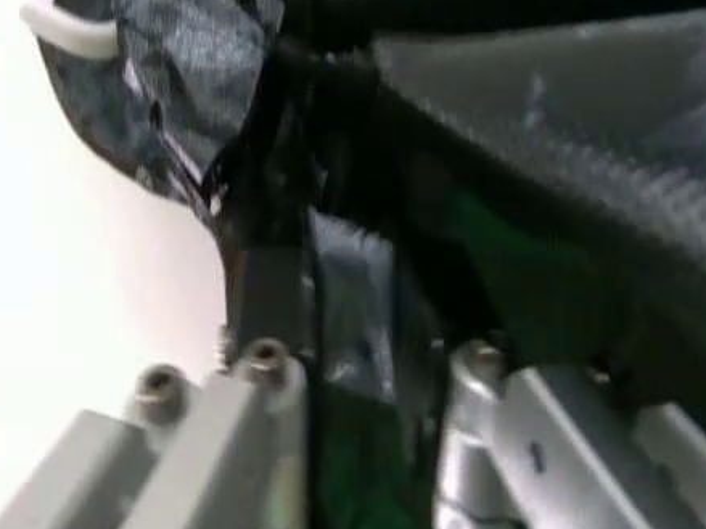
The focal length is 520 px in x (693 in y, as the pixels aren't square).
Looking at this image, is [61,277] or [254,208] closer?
[254,208]

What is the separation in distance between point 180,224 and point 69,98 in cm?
7.0

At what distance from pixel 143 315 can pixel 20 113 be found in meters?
0.082

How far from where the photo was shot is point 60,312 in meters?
0.236

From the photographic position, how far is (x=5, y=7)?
165 millimetres

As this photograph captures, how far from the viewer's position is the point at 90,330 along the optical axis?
0.779 ft

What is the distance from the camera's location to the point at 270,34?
0.115m

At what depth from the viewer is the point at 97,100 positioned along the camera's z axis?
13.0 cm

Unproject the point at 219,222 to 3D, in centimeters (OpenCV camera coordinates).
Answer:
(-3.4, -0.8, 12.9)

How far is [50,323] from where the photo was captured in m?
0.241

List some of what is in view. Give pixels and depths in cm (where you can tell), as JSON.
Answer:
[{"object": "white hook", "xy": [73, 31], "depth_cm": 12.3}, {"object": "black film", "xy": [177, 47]}]

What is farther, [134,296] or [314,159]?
[134,296]

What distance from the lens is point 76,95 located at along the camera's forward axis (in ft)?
0.428

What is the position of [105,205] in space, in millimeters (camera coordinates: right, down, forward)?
(-101, -18, 200)

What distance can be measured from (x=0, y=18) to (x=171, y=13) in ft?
0.333

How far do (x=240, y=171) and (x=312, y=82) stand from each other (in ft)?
0.078

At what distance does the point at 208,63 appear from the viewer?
0.374ft
